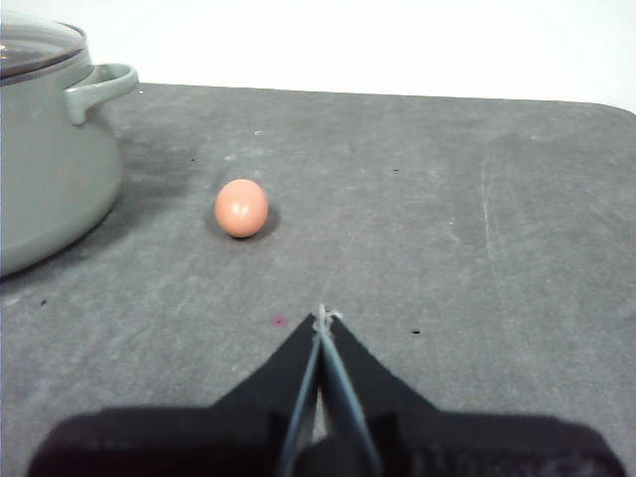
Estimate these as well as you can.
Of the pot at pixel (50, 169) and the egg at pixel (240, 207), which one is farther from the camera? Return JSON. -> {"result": "egg"}
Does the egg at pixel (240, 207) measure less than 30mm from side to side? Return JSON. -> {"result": false}
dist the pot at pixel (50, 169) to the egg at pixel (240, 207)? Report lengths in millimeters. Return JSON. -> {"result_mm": 128}
